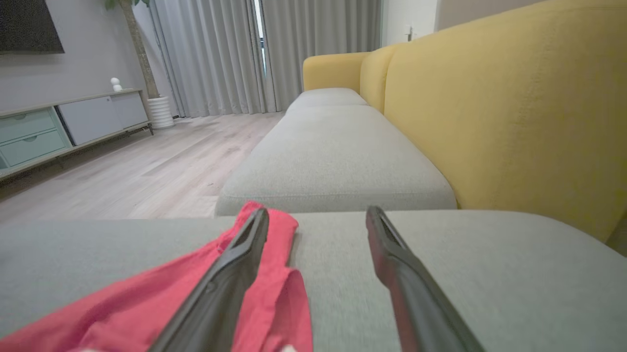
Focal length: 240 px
| the surface at (369, 88) observed depth | 1.78 meters. |
| the low sideboard seen at (74, 121) camera distance | 1.79 meters. |
| closer to camera (the surface at (428, 145) vs the surface at (61, 291)) | The surface at (61, 291). |
| depth of the surface at (110, 143) | 2.44 meters. |
| the surface at (211, 73) to the surface at (580, 156) depth separation | 2.87 meters. |
| distance from the low sideboard seen at (74, 121) to the surface at (324, 83) | 2.16 meters. |
